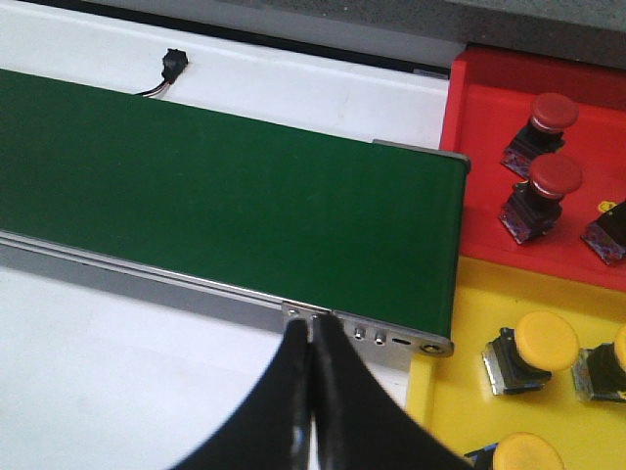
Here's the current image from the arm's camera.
Identify whichever of point (49, 63) and point (211, 186) lies farther from the camera. Format: JSON -> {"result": "point (49, 63)"}
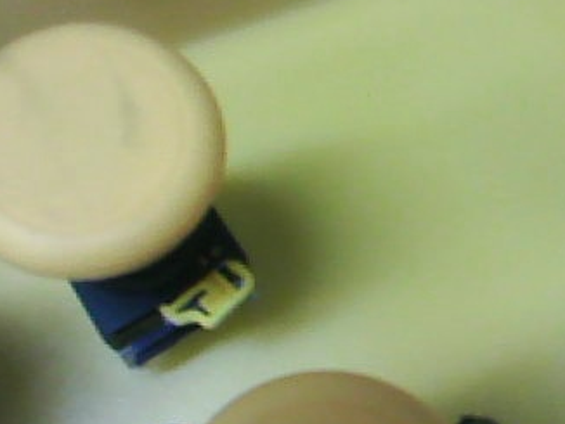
Identify whichever of point (26, 265) and point (465, 315) lies farther from the camera. Format: JSON -> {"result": "point (465, 315)"}
